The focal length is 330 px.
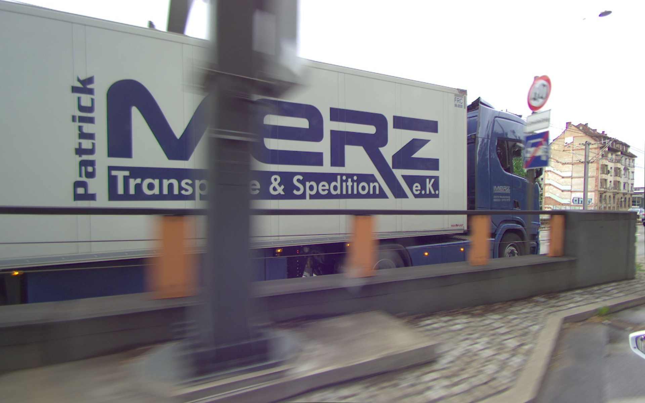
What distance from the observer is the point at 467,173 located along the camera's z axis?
282 inches

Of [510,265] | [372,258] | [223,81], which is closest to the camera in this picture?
[223,81]

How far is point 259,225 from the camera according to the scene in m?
2.32

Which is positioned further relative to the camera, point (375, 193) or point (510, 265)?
point (375, 193)

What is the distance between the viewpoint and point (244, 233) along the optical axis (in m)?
2.27

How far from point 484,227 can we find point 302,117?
10.3 ft

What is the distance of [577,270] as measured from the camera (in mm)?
5605

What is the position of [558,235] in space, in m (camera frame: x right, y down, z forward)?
(3.98, 0.51, 5.63)

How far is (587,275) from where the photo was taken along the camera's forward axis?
18.4ft

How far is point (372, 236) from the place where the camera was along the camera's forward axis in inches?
150

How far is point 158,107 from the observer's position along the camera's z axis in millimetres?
4291

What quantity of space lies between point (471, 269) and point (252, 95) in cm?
355

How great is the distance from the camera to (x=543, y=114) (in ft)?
18.3

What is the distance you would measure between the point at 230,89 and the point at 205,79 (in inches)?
6.7

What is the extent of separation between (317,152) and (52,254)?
12.0ft

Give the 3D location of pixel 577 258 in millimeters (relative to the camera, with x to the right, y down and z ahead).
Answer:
(4328, 890, 5663)

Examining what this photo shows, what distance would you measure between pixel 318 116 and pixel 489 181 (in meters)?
4.45

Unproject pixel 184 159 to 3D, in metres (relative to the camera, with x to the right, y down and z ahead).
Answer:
(-1.90, -0.58, 4.48)

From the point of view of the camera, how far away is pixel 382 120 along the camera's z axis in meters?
5.88

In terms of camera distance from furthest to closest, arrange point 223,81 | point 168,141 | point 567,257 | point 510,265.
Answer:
point 567,257
point 510,265
point 168,141
point 223,81

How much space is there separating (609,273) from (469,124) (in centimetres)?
374

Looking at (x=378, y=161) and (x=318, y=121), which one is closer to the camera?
(x=318, y=121)

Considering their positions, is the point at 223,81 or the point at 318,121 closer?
the point at 223,81
